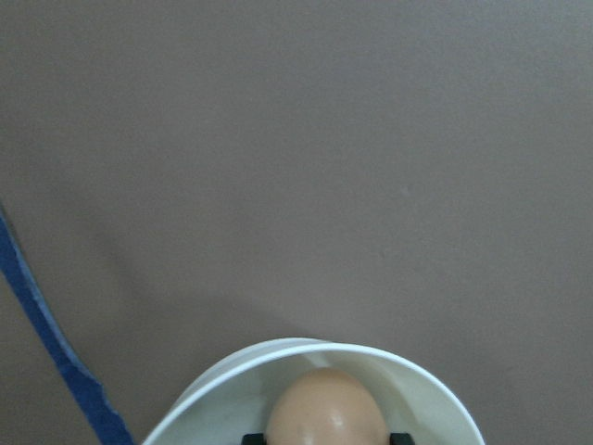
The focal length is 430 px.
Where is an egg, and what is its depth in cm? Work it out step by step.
Location: (326, 408)
Edges: (273, 406), (377, 406)
Apparent size = 377 - 273 = 104 px
True size ≈ 3.7 cm
Depth = focal length · true size / apparent size = 430 · 3.7 / 104 = 15.3 cm
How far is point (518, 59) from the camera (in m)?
0.188
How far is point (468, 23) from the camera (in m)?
0.181
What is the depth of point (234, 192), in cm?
16.0
